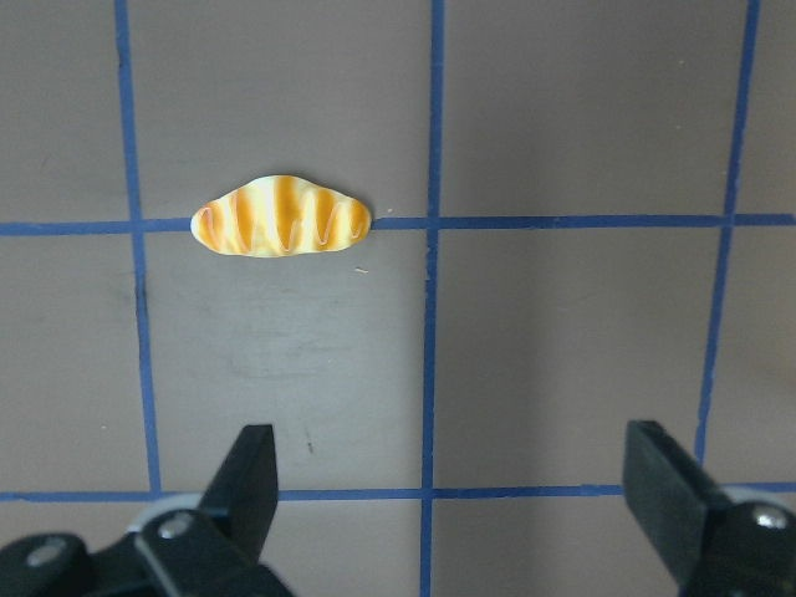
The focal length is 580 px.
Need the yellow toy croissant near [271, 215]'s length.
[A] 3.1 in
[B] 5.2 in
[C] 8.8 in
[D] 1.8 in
[B] 5.2 in
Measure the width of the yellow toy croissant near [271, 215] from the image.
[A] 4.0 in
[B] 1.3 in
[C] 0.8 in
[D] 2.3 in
[D] 2.3 in
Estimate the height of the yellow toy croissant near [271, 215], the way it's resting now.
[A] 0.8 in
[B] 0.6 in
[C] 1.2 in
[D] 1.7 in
[C] 1.2 in
